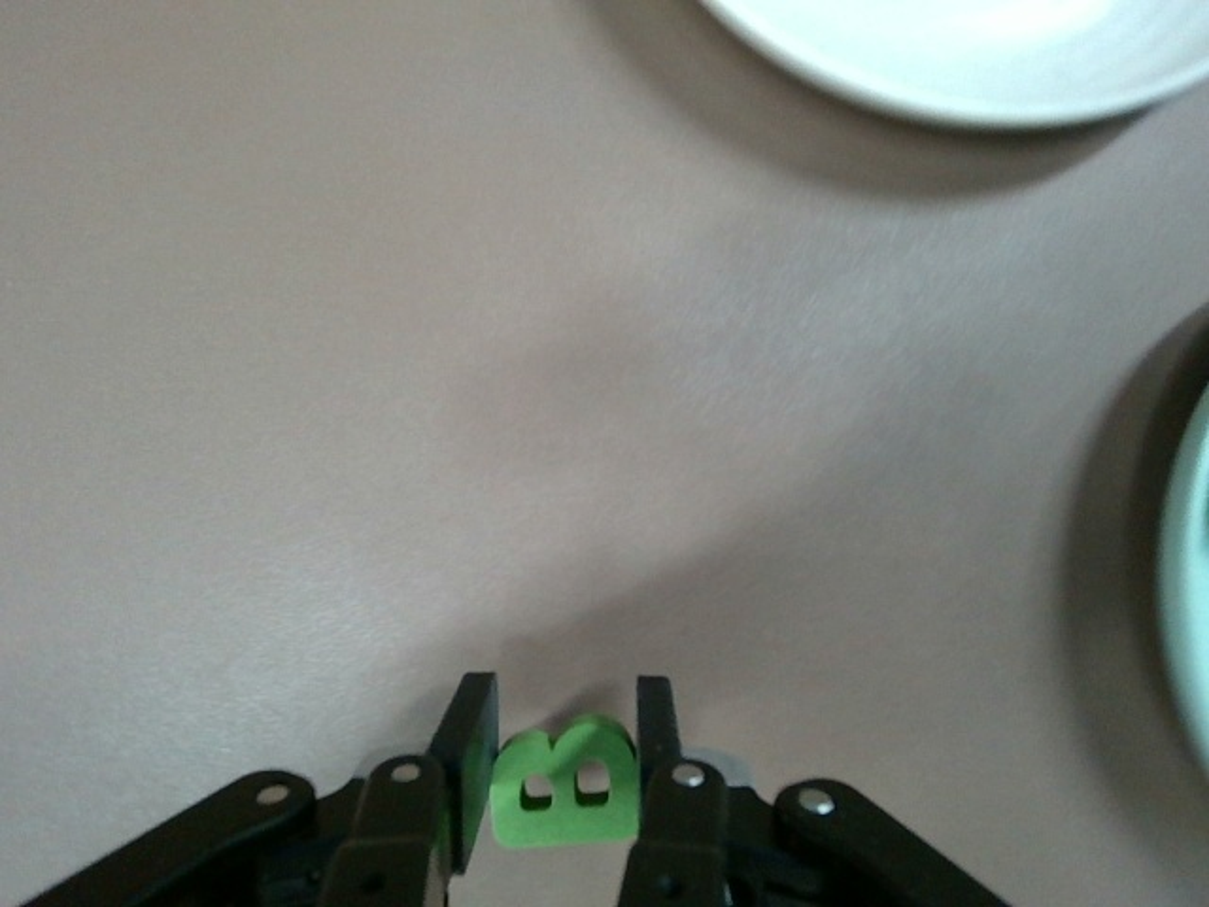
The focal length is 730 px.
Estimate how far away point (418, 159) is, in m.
0.183
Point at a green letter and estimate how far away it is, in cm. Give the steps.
Pixel: (560, 783)
Endpoints: (561, 732), (568, 845)
Size in the image = √((568 − 561)² + (845 − 732)²) = 113 px
True size ≈ 2.3 cm
Depth = focal length × true size / size in the image = 730 × 2.3 / 113 = 14.9 cm
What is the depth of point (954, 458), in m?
0.183
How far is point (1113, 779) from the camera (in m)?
0.180
